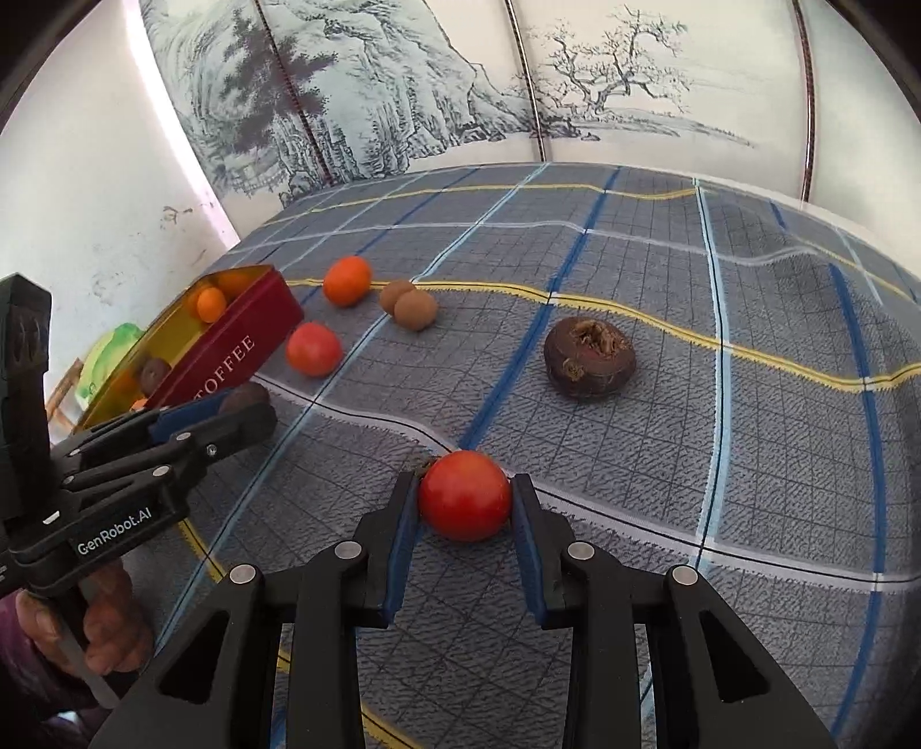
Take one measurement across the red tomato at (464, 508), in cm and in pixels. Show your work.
Physical size ≈ 3.0 cm
Edge pixels: (463, 542), (467, 450)
Size in pixels = √((467 − 463)² + (542 − 450)²) = 92 px
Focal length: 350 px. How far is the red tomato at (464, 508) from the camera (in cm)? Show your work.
Depth = focal length × physical size ÷ size in pixels = 350 × 3.0 ÷ 92 = 11.4 cm
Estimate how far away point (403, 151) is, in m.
0.60
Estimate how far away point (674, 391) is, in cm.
14.0
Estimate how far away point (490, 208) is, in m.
0.33
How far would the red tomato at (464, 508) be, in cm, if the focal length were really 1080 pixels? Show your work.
Depth = focal length × physical size ÷ size in pixels = 1080 × 3.0 ÷ 92 = 35.2 cm
